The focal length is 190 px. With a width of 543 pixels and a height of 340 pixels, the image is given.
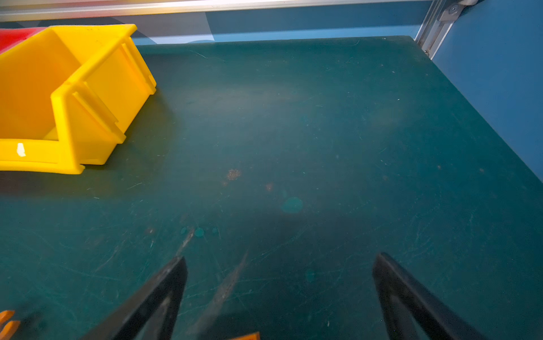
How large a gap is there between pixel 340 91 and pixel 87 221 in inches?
12.54

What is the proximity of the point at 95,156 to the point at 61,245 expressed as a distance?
0.259ft

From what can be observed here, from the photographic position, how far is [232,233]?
0.541 feet

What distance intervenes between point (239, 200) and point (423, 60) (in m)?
0.360

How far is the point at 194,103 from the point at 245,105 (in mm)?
73

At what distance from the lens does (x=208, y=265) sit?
0.151 metres

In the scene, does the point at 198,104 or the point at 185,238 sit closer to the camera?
the point at 185,238

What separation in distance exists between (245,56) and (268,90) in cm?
10.2

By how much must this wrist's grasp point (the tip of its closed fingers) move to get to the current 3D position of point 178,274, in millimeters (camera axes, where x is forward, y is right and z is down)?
(-4, -43, 1)

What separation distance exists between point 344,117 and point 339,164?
0.232 ft

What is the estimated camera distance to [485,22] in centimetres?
27.7

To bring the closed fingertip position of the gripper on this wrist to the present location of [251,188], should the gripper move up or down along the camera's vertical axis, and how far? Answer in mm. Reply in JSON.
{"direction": "up", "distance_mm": 22}

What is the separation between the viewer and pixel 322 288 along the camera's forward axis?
140 millimetres

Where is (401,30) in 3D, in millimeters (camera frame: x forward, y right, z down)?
(352, 239, -219)

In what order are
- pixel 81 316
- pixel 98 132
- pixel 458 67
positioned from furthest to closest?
pixel 458 67 → pixel 98 132 → pixel 81 316

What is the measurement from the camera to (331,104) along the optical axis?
0.844 feet

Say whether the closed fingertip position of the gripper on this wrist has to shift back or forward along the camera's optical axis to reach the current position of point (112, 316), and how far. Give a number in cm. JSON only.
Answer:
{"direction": "back", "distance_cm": 3.4}

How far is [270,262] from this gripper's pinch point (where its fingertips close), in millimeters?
63

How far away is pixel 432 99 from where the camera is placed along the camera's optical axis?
0.257m

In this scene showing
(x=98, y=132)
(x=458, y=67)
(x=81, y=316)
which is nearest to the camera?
(x=81, y=316)

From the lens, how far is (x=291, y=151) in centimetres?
21.5

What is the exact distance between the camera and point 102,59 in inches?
7.59

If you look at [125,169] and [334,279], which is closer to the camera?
[334,279]

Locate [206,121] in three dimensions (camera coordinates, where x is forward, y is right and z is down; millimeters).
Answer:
(246, -84, -43)

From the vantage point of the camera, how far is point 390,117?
24.0 centimetres

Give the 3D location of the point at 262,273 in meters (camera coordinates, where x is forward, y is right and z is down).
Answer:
(0.147, -0.008, 0.084)
